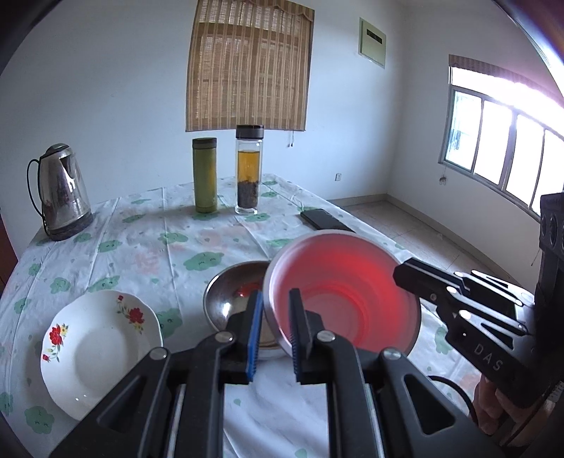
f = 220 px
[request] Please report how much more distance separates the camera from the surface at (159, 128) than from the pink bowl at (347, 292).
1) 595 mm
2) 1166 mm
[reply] 2) 1166 mm
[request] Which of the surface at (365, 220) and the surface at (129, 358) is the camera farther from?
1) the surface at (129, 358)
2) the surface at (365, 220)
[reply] 2) the surface at (365, 220)
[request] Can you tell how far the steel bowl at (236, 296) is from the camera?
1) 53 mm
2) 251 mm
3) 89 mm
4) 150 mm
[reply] 2) 251 mm
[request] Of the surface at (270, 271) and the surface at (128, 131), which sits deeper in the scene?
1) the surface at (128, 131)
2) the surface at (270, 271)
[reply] 1) the surface at (128, 131)
